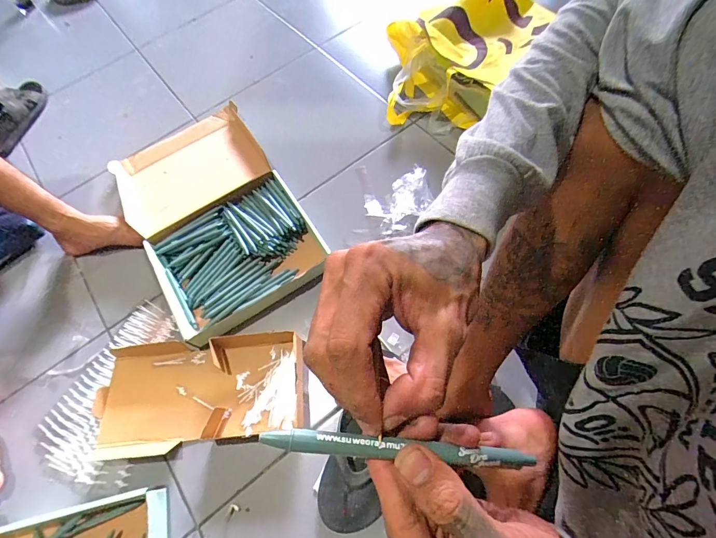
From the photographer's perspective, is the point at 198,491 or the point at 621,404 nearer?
the point at 621,404

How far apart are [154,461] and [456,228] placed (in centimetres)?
63.8

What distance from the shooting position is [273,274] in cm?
71.3

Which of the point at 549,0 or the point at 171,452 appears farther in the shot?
the point at 549,0

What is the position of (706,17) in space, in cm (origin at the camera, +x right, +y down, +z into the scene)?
(19.1, -13.7, 19.9)

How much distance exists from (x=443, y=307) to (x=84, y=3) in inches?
62.90

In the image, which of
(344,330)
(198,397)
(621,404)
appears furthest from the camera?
(198,397)

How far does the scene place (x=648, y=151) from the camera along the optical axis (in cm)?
23.5

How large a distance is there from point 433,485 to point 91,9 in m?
1.65

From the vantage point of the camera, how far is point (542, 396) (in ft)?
1.62

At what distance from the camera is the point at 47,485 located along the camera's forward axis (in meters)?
0.59

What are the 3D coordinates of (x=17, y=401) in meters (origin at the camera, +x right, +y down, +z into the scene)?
(-0.616, 0.240, 0.656)

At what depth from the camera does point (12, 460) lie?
2.002ft

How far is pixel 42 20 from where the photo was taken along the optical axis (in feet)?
3.97

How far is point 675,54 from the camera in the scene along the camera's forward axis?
210 millimetres

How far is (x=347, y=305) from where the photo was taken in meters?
0.17

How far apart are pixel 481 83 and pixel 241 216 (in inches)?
22.31

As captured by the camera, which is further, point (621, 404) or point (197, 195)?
point (197, 195)

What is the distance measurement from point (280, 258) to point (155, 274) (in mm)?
249

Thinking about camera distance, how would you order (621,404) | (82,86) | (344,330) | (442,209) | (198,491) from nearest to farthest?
1. (344,330)
2. (442,209)
3. (621,404)
4. (198,491)
5. (82,86)

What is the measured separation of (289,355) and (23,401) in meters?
0.49

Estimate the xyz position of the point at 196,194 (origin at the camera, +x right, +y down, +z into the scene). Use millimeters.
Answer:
(-347, -160, 781)

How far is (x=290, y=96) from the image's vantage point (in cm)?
91.4
